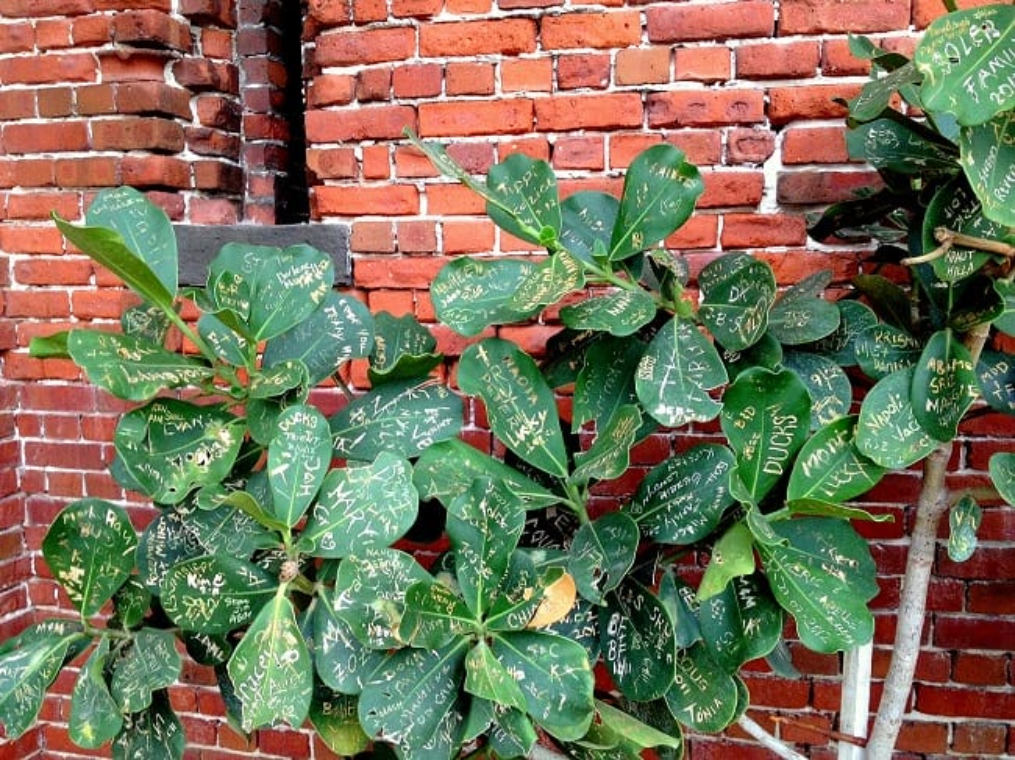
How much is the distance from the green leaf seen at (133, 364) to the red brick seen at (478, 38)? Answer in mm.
Approximately 957 mm.
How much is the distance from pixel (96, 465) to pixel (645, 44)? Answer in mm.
Approximately 1393 mm.
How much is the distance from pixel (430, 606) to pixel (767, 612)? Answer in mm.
Approximately 441 mm.
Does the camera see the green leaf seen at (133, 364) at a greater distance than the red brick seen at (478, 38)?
No.
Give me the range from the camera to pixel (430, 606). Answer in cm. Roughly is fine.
Approximately 142 cm.
